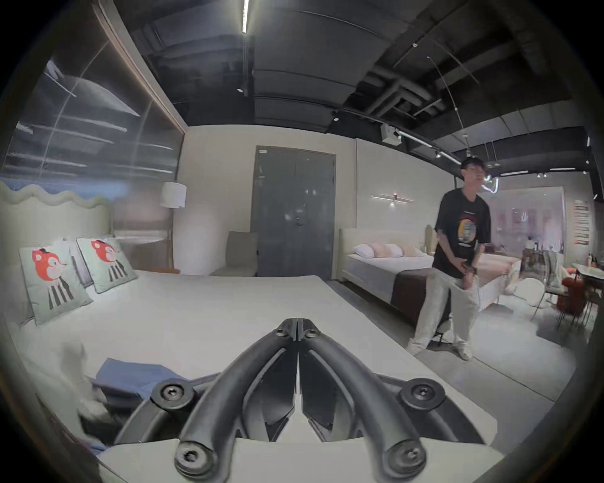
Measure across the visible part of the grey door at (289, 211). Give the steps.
Real span: about 145.3 cm
Edge pixels: (251, 210), (335, 214)
Span in the image = sqrt((335 - 251)^2 + (214 - 210)^2) = 84 px
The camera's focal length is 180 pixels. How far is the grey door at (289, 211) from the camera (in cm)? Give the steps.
Depth = focal length * real span / span in the image = 180 * 145.3 / 84 = 311.4 cm
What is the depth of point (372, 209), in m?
3.253
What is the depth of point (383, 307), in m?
1.894
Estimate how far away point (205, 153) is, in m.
2.535
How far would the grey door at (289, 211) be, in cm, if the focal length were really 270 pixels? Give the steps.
Depth = focal length * real span / span in the image = 270 * 145.3 / 84 = 467.0 cm
